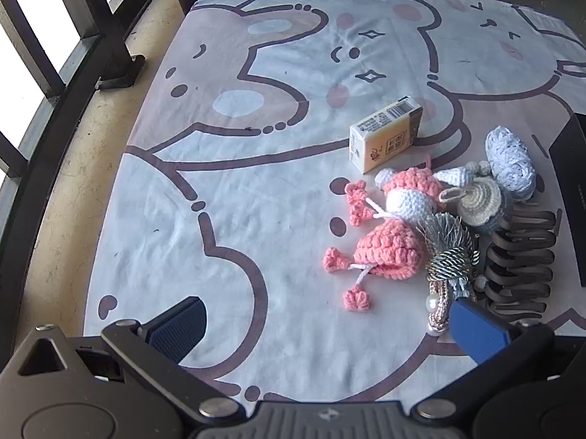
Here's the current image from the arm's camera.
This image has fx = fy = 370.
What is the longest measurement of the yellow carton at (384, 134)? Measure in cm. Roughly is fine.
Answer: It measures roughly 8 cm.
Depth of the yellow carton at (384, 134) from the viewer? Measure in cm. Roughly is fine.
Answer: About 33 cm.
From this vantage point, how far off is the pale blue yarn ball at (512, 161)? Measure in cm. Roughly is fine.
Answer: The pale blue yarn ball at (512, 161) sits about 33 cm away.
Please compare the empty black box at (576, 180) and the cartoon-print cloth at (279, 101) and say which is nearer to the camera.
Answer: It looks like the empty black box is nearer.
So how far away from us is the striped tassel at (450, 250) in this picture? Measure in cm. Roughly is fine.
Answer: Roughly 29 cm.
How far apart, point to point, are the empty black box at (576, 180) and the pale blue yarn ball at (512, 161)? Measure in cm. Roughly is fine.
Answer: My estimate is 8 cm.
